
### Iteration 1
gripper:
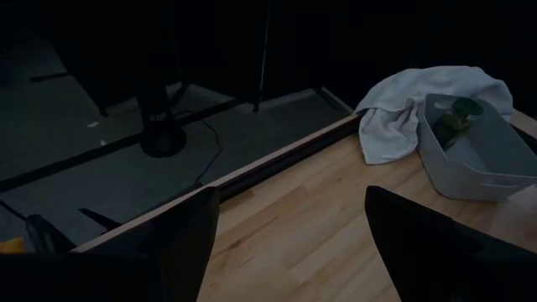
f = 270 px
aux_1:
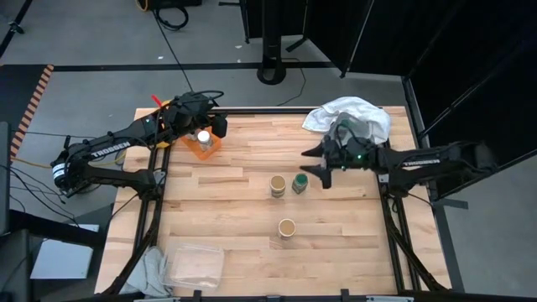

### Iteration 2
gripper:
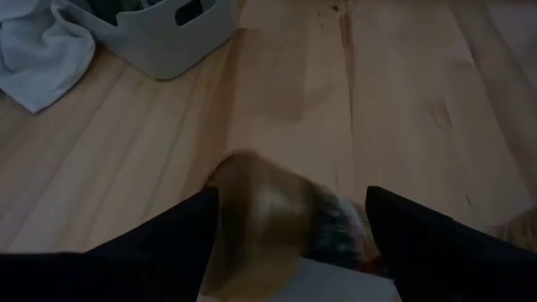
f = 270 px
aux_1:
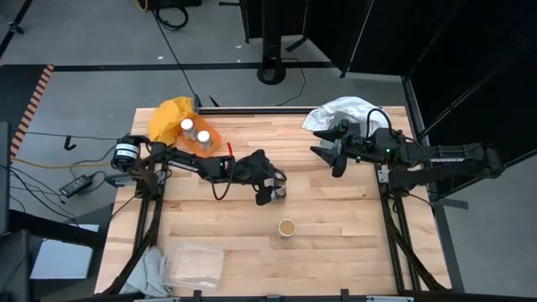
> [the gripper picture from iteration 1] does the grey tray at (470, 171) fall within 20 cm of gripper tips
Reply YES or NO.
NO
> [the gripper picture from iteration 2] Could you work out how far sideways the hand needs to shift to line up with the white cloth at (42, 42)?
left: 28.0 cm
